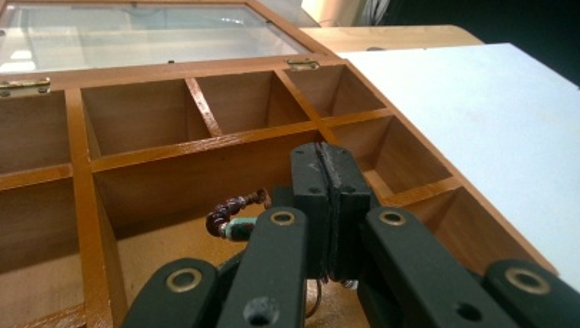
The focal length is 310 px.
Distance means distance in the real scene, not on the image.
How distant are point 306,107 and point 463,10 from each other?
1198 mm

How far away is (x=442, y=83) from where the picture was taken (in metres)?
0.372

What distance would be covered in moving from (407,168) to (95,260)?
184 millimetres

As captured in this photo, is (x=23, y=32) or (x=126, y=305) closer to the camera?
(x=126, y=305)

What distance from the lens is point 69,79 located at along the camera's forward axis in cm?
17.4

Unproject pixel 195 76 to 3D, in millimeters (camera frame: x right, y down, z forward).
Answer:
(-61, -56, 198)

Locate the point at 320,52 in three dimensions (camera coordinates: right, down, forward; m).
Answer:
(0.026, -0.094, 0.262)

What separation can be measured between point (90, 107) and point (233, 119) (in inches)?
3.63

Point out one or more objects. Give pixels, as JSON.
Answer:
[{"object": "earring", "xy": [217, 221]}]

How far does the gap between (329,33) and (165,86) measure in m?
0.314

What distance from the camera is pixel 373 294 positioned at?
77mm

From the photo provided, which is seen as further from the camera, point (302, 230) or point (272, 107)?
point (272, 107)

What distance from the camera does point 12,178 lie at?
0.413 ft

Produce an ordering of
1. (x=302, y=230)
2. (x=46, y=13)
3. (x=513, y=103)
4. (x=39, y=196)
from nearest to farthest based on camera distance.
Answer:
(x=302, y=230)
(x=39, y=196)
(x=46, y=13)
(x=513, y=103)

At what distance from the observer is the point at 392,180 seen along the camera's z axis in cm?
22.7

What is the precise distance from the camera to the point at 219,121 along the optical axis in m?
0.229

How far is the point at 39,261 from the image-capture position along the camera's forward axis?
0.152 metres

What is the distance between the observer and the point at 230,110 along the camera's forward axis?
0.748 feet
